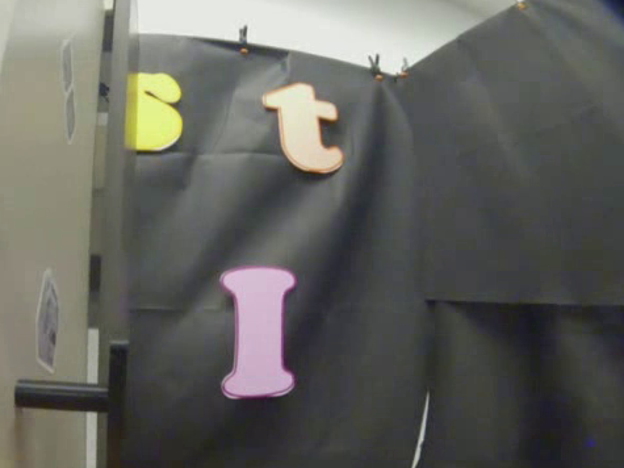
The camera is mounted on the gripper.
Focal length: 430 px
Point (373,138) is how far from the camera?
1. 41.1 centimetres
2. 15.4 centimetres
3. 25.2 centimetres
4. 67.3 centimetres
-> 1
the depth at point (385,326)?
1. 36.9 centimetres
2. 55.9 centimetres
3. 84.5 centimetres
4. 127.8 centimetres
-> 1
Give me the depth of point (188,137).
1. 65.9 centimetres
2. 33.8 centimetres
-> 2
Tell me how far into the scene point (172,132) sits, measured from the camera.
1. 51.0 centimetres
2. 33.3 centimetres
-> 2
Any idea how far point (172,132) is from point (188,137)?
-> 1.4 centimetres
